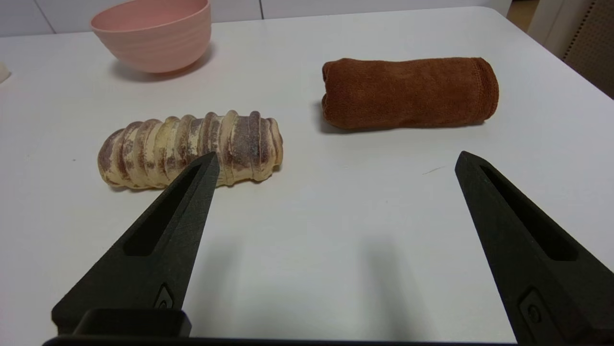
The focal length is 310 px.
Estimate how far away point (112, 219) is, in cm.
24.4
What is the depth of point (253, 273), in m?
0.203
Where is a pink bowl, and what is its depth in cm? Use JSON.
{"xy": [154, 31], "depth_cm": 35.2}
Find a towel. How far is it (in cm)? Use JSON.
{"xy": [427, 92], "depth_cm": 27.1}
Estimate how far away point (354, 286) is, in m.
0.191
